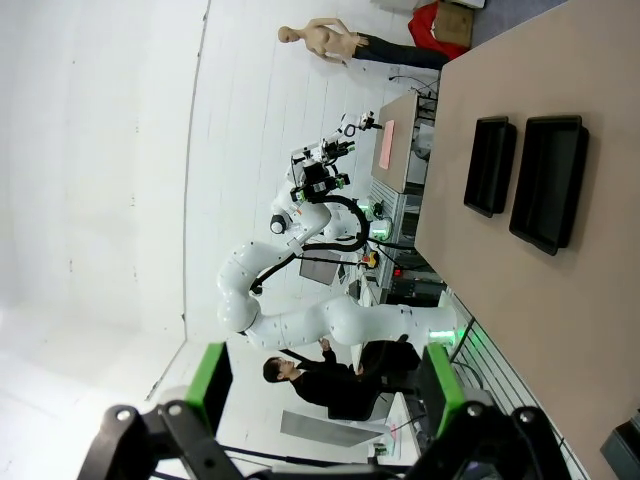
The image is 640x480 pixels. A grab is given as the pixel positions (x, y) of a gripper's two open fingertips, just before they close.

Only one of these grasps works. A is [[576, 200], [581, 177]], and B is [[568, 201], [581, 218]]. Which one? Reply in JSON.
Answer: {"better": "B", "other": "too_narrow"}

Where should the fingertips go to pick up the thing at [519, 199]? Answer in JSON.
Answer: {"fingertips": [[565, 134], [569, 114]]}

